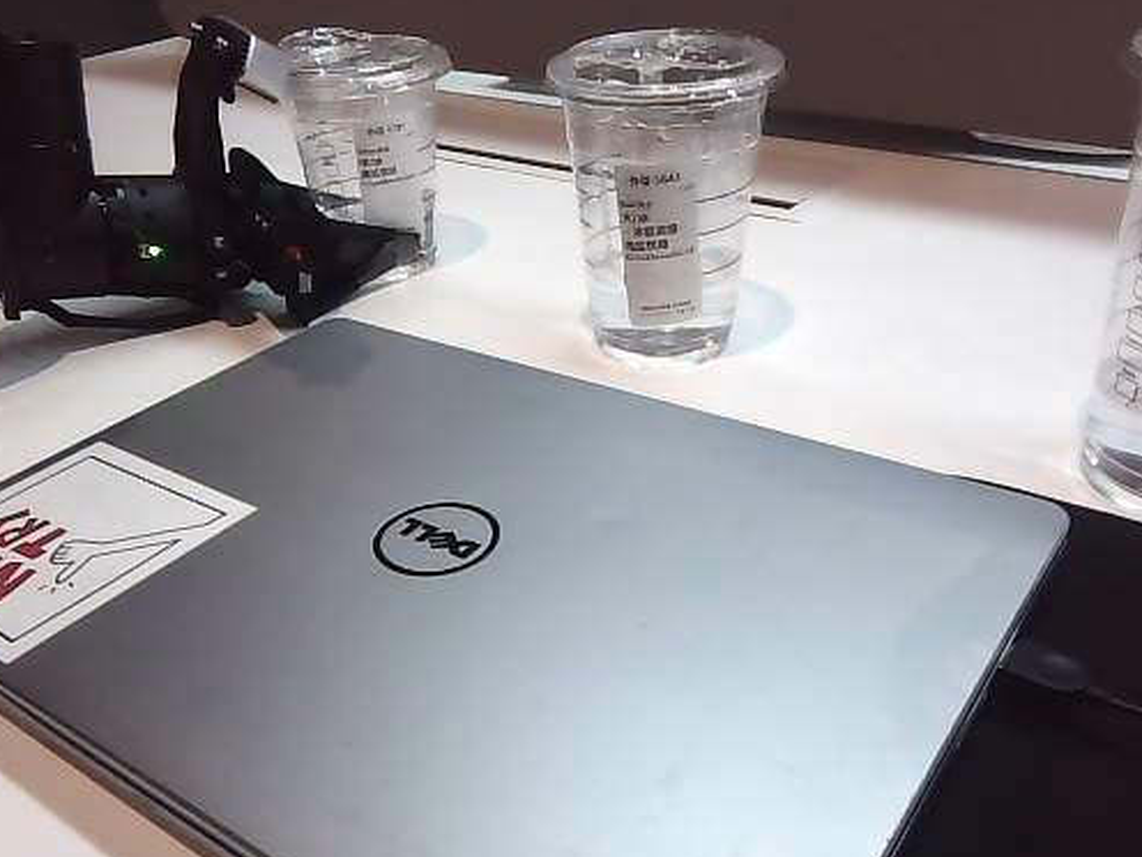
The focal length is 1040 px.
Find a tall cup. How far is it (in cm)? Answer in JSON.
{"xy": [661, 102], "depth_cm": 39.6}
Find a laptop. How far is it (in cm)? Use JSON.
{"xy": [406, 613], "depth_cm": 30.0}
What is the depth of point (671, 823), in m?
0.234
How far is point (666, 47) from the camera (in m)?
0.433
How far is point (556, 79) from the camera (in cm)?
41.5
